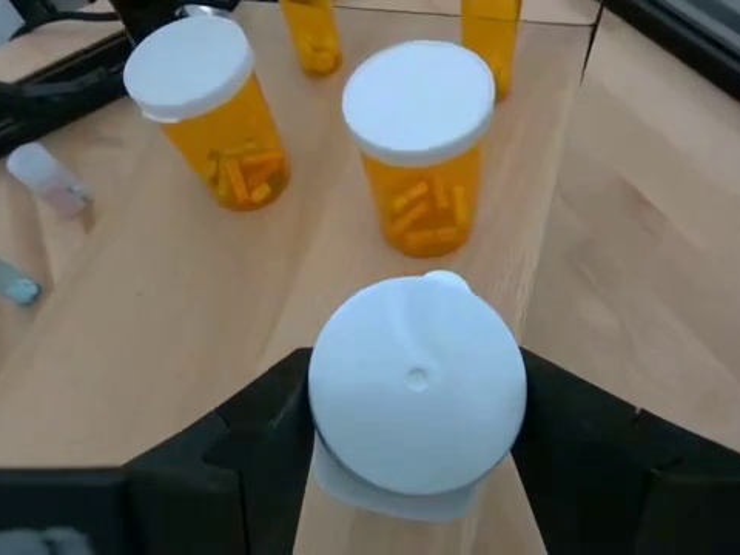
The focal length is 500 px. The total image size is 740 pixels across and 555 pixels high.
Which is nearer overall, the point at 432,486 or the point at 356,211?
the point at 432,486

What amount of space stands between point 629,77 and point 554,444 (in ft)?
1.390

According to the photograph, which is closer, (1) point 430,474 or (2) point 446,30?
(1) point 430,474

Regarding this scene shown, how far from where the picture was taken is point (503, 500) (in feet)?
0.924

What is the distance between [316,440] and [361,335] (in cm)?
2.3

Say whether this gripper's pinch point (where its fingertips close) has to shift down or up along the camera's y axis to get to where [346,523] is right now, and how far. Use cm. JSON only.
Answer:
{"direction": "down", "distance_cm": 5.8}

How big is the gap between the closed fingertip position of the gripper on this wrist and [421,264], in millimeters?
90

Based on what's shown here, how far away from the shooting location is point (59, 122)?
481mm

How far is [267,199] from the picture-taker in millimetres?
216

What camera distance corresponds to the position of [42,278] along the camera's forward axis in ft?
1.323

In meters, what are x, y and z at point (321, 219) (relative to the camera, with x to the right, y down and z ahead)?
(-0.021, -0.025, 0.211)

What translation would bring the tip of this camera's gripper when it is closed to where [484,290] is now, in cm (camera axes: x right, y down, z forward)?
(3.5, -1.4, 7.6)

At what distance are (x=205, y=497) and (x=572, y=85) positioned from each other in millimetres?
232

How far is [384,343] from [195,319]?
130 millimetres

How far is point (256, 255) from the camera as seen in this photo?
0.681ft

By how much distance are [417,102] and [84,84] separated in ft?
1.511

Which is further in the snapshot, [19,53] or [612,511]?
[19,53]

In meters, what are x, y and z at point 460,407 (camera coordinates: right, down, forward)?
(0.015, 0.022, 0.085)

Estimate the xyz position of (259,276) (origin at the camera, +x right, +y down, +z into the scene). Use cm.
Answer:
(-4.5, 0.0, 20.2)

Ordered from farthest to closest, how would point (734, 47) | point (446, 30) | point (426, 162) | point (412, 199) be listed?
point (734, 47), point (446, 30), point (412, 199), point (426, 162)

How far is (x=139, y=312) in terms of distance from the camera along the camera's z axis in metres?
0.202

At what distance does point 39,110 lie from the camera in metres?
0.464

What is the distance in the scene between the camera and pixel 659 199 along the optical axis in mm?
355

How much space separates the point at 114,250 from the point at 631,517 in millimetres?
219

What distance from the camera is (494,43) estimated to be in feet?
0.656

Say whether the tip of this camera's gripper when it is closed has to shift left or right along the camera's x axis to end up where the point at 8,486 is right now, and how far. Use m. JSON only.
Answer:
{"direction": "left", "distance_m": 0.033}

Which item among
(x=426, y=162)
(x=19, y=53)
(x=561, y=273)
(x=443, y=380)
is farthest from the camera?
(x=19, y=53)
